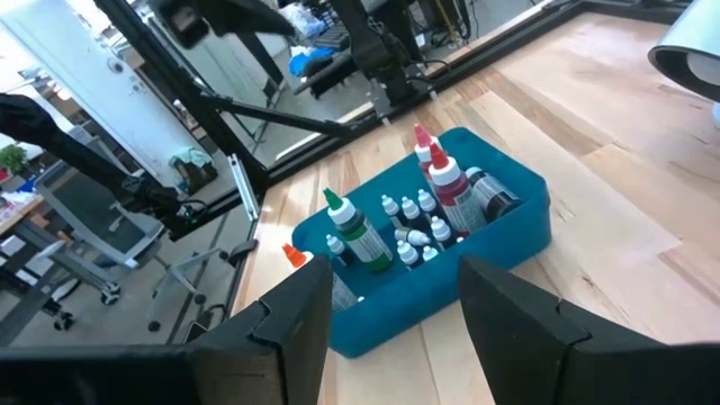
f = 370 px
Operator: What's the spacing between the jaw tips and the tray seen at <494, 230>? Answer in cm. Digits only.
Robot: 21.8
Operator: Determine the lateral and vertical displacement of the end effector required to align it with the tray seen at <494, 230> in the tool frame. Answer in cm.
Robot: 9.9 right, 7.0 down
